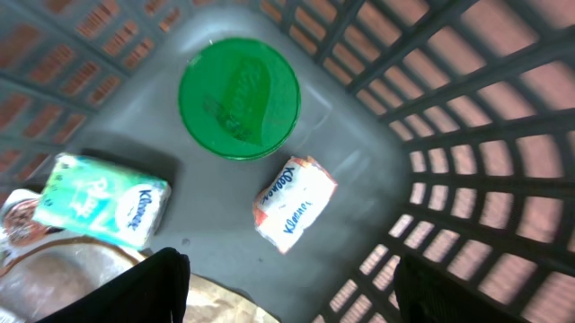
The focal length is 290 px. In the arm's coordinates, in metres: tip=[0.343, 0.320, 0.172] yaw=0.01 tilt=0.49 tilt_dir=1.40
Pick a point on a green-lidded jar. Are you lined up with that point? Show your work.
Green-lidded jar: at (240, 97)
Going straight down, the gripper lands at: (274, 224)
Error right in the image ≈ -0.019 m
Error up in the image ≈ 0.070 m
Image right, in the arm's axes = (cos(yaw), sin(yaw)) = (cos(0.01), sin(0.01)) = (1.000, 0.010)
Image up, in the arm's axes = (-sin(yaw), cos(yaw)) = (-0.010, 1.000)
Move = error right × image right + error up × image up = -0.019 × (1.000, 0.010) + 0.070 × (-0.010, 1.000) = (-0.020, 0.070) m
New position = tip + move = (0.343, 0.320) + (-0.020, 0.070) = (0.323, 0.390) m
Distance to move = √((-0.020)² + 0.070²) = 0.073 m
Lined up (within 0.02 m)? 0.073 ≥ 0.02, so no
